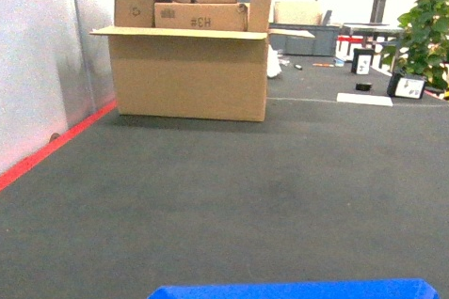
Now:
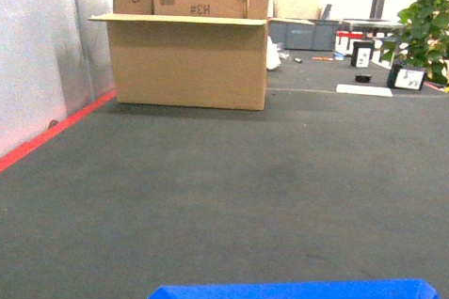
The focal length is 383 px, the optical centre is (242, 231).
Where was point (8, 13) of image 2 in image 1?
[10, 30]
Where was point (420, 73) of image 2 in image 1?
[420, 82]
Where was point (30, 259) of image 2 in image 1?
[32, 284]
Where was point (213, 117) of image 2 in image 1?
[213, 129]
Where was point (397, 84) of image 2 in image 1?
[398, 93]
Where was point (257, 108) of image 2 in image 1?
[258, 120]
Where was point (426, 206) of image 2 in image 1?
[427, 224]
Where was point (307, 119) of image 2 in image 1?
[307, 131]
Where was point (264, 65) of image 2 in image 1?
[264, 77]
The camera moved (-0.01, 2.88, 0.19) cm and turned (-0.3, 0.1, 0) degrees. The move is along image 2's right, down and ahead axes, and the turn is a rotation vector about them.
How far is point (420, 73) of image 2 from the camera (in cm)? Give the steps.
Match in image 1: (420, 82)
Lens distortion: small
With the camera's turn undone = (420, 82) rotated by (0.3, -0.1, 0) degrees = (420, 80)
Shift in y = 80 − 73 = 7 px, too small to triangulate
Depth by eye ≈ 153.2 cm
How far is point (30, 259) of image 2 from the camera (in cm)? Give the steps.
Match in image 1: (32, 284)
Lens distortion: small
With the camera's turn undone = (32, 284) rotated by (0.3, -0.1, 0) degrees = (31, 282)
Shift in y = 282 − 259 = 23 px
Pixels from centre = 282 − 231 = 51 px
Depth = (focal length × move down − pixels from centre × move ahead) / shift = (383 × 2.88 − 51 × 0.19) / 23 = (1103.04 − 9.69) / 23 = 1093.35 / 23 = 47.5 cm
